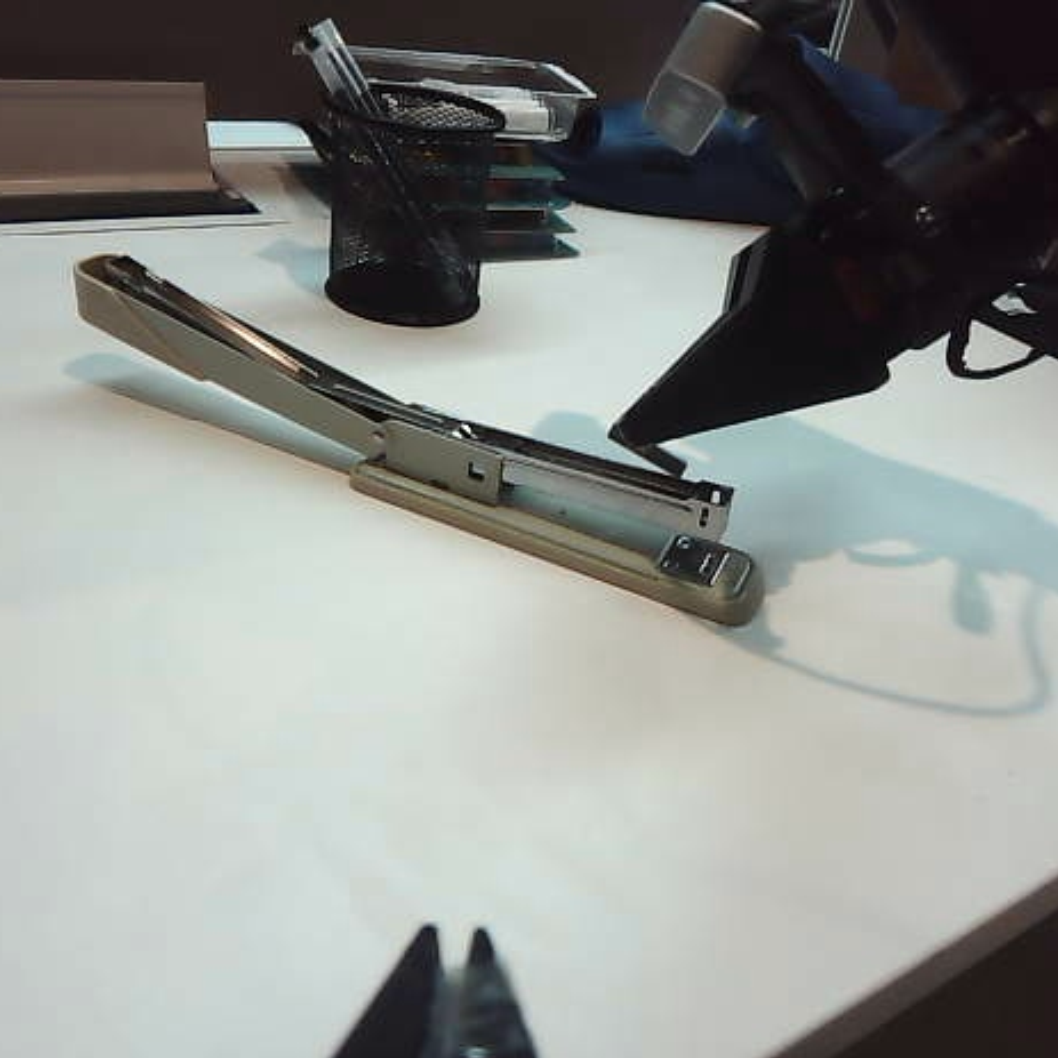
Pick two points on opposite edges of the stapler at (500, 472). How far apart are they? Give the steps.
Actual span ≈ 27.9 cm
Endpoints: (79, 310), (759, 572)
Apparent span = √((759 − 79)² + (572 − 310)²) = 729 px
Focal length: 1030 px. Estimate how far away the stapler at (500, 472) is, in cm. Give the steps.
Distance from the camera = focal length × actual span / apparent span = 1030 × 27.9 / 729 = 39.4 cm
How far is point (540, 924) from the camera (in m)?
0.251
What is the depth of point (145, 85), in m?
0.636
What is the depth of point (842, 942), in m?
0.259
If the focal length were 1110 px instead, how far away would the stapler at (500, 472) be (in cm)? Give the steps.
Distance from the camera = focal length × actual span / apparent span = 1110 × 27.9 / 729 = 42.5 cm
